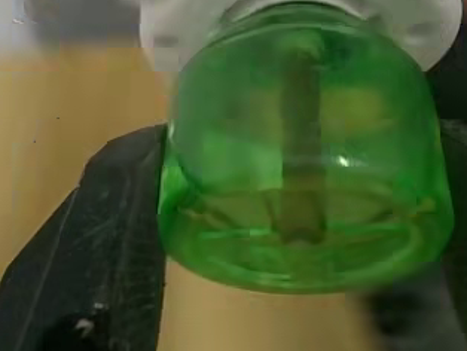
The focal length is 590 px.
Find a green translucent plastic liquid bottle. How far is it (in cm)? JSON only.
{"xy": [304, 185], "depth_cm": 7.4}
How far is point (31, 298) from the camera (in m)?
0.06
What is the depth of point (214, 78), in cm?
8.6
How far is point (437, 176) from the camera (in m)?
0.08
